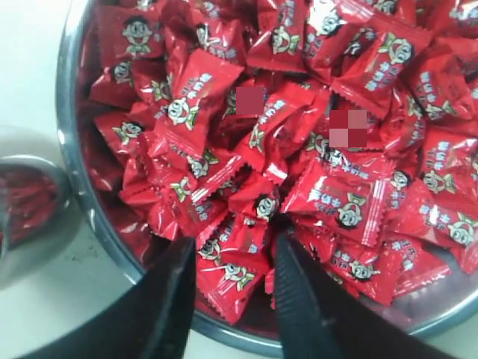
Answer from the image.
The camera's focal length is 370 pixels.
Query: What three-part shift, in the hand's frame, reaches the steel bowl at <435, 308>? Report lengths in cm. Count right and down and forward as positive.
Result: [9.4, 5.3, 3.7]
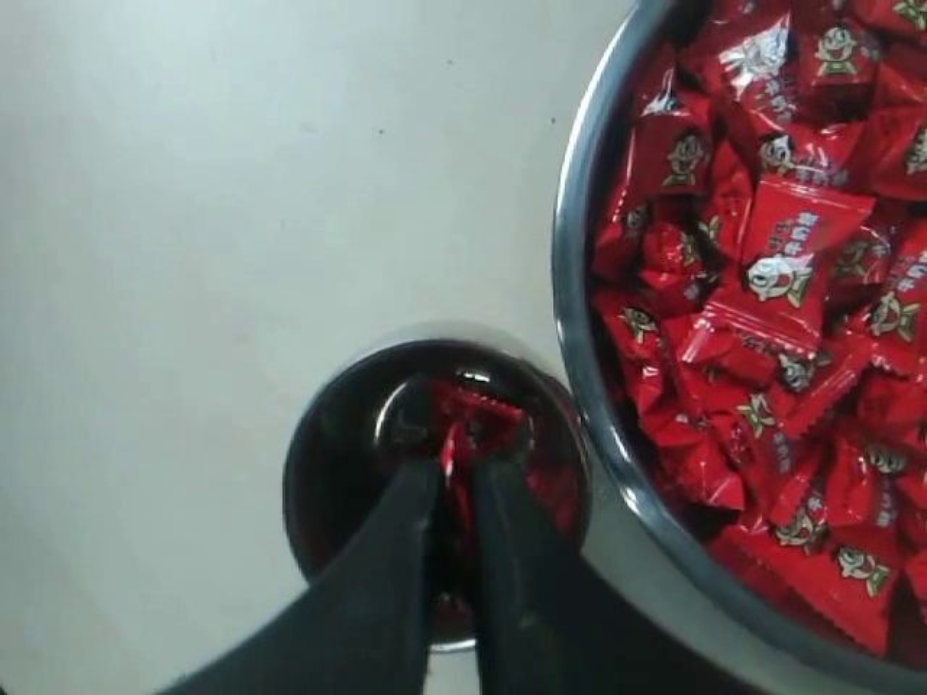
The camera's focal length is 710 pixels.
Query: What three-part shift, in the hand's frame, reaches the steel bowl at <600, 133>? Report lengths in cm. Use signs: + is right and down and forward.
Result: [3.9, -5.1, 9.7]
